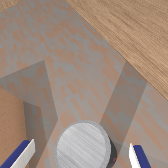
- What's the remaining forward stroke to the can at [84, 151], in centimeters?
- Around 0.8 cm
